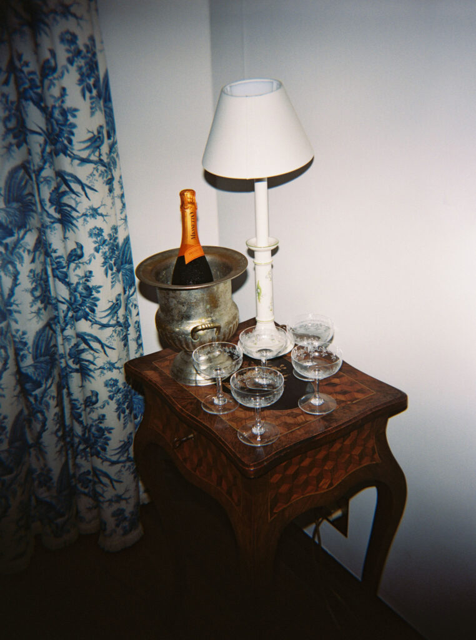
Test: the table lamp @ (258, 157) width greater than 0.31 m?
no
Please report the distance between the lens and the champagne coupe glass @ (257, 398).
around 1.21 m
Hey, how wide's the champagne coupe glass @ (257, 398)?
around 0.08 m
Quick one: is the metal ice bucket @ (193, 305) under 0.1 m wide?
no
